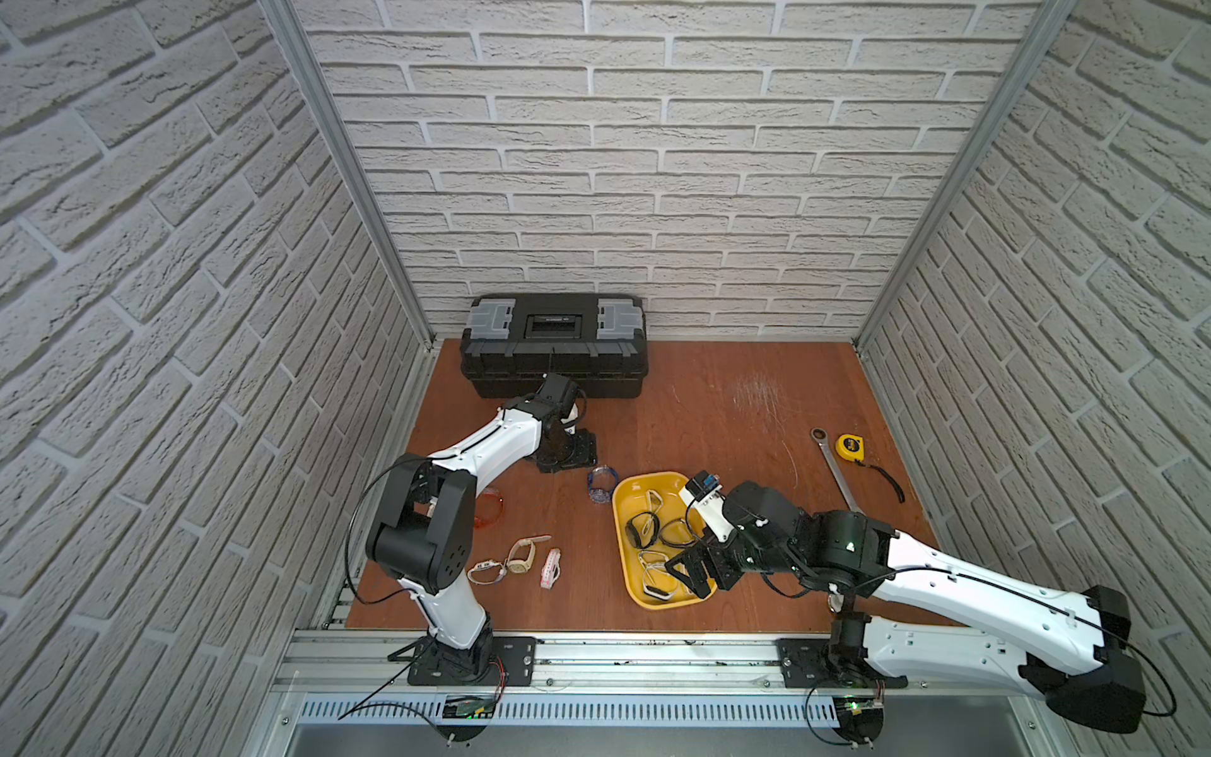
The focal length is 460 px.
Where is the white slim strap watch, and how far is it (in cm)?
(655, 502), 91.1 cm
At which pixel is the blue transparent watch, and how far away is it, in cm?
(602, 478), 97.1 cm
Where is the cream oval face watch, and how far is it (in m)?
(649, 590), 0.814 m
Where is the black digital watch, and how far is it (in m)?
(641, 528), 0.886 m
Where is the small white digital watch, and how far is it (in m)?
(486, 564), 0.833 m
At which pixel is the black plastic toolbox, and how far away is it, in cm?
(513, 346), 97.7 cm
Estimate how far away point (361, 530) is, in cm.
95.0
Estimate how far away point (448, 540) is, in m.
0.471
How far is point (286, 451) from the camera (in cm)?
74.5
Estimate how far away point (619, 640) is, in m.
0.790
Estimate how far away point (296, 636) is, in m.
0.786
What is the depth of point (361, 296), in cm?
96.8
